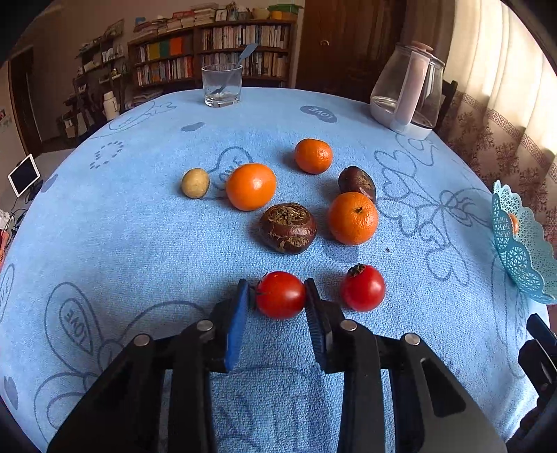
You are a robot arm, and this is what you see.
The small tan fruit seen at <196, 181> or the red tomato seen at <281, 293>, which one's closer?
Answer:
the red tomato
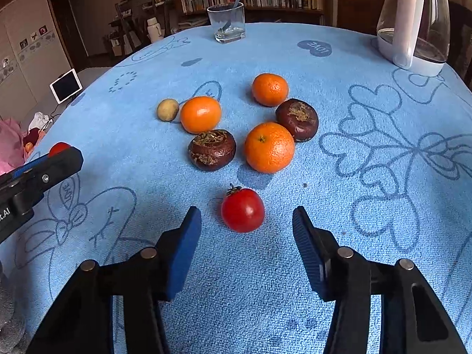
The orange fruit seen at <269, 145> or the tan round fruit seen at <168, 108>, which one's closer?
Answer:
the orange fruit
